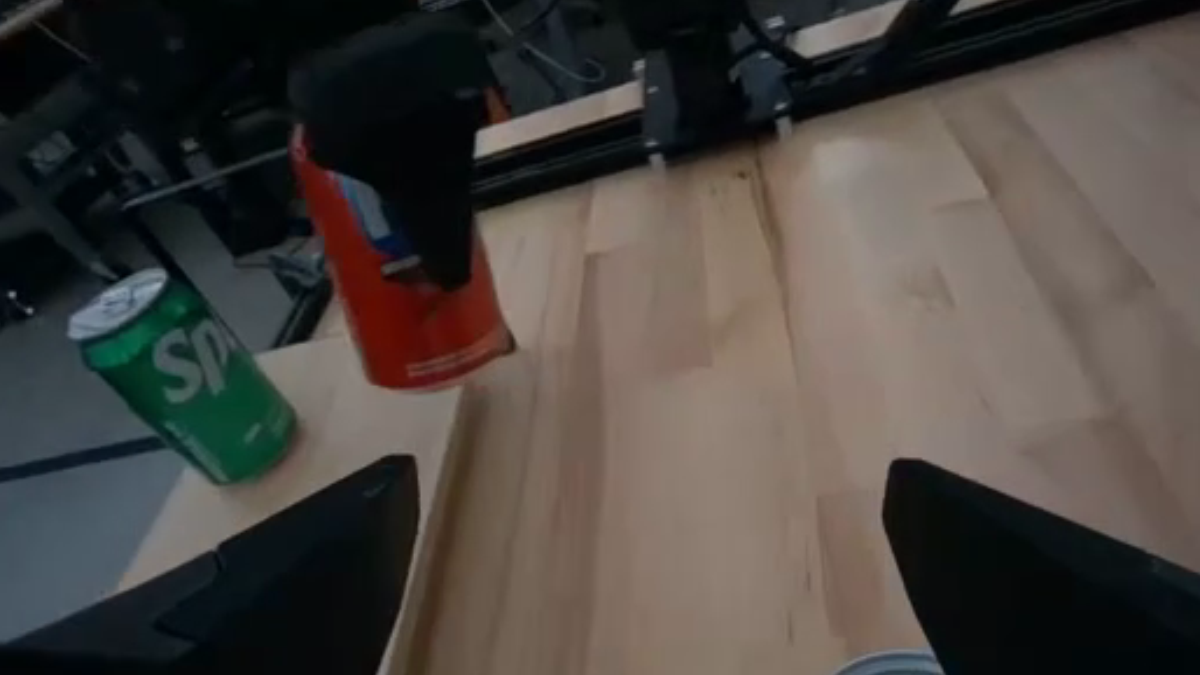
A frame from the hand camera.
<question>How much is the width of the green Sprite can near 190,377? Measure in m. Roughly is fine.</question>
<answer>~0.07 meters.</answer>
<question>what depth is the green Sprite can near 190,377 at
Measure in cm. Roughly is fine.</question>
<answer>~39 centimeters.</answer>
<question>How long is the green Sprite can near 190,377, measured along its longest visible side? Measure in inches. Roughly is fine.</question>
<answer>~5 inches.</answer>
